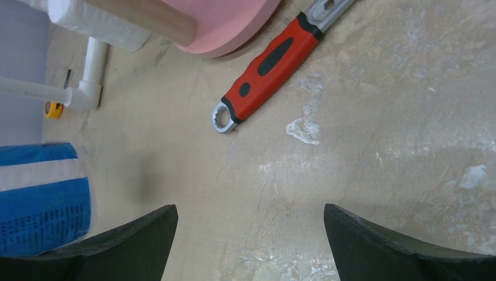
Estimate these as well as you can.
### Moving forward 30 centimeters along where it's aimed, does the hand stay short of the pink board seen at (231, 20)? (yes/no)
No

### If the end effector travels 8.3 centimeters straight along where it's pointed, does it stop short of the red-handled wrench seen at (272, 67)? (yes/no)
Yes

### For this frame, decide whether the end effector is aligned with the red-handled wrench seen at (272, 67) to within 2 centimeters. (yes/no)
No

